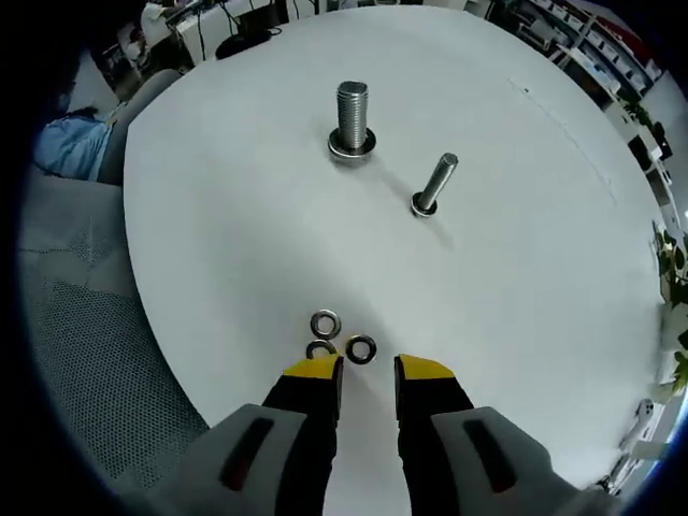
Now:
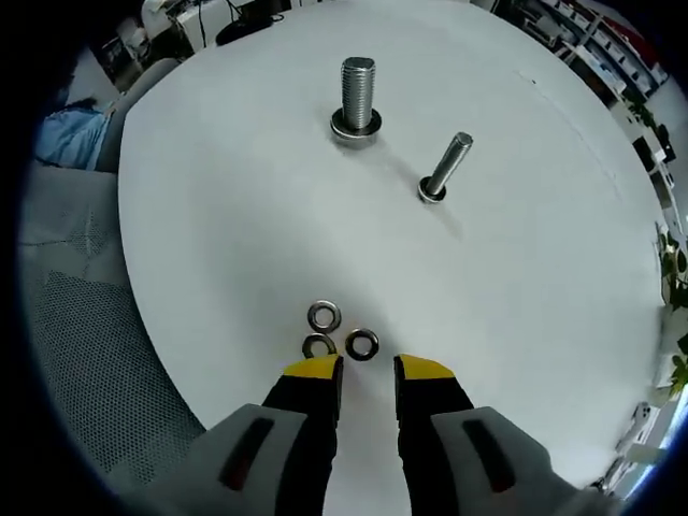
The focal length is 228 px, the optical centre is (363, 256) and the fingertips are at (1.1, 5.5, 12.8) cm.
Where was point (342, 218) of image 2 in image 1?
[339, 232]
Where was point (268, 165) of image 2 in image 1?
[268, 181]
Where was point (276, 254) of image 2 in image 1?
[278, 266]
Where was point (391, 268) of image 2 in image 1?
[387, 277]
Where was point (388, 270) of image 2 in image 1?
[384, 280]
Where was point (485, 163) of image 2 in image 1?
[477, 173]
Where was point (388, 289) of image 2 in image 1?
[384, 297]
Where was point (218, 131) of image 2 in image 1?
[220, 146]
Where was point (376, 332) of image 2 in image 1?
[374, 337]
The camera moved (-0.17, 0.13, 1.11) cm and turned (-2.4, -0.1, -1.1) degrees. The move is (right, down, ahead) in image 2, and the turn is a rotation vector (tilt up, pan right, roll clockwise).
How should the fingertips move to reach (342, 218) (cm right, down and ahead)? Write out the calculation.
Match in image 1: (339, 232)
Lens distortion: small
Without the rotation = (339, 232) rotated by (2.4, 0.1, 1.1) degrees = (340, 222)
Disparity in y = 222 - 218 = 4 px, too small to triangulate
Depth by eye ≈ 14.2 cm
Right of the camera = (x - centre x) × depth / focal length = (342 - 363) × 14.2 / 228 = -1.3 cm
Down from the camera = (y - centre y) × depth / focal length = (218 - 256) × 14.2 / 228 = -2.4 cm
From the fingertips = (right, down, depth) - fingertips = (-1.3, -2.4, 14.2) - (1.1, 5.5, 12.8) = (-2.4, -7.9, 1.4) cm
Between the fingers? no
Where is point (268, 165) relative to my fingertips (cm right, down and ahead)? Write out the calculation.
Match in image 1: (268, 181)
Lens distortion: too large to triangulate
Depth by eye ≈ 14.9 cm
Right of the camera ≈ -7.1 cm
Down from the camera ≈ -6.8 cm
From the fingertips = (right, down, depth) - fingertips = (-7.1, -6.8, 14.9) - (1.1, 5.5, 12.8) = (-8.2, -12.3, 2.1) cm
Between the fingers? no
